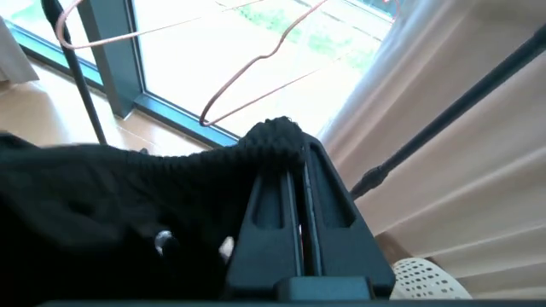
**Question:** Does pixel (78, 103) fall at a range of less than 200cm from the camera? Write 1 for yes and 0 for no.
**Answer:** 1

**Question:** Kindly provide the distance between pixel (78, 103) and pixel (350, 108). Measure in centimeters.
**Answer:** roughly 133.2cm

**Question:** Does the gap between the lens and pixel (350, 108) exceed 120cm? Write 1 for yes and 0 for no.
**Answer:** 0

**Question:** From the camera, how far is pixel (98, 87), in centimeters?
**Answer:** roughly 138.7cm

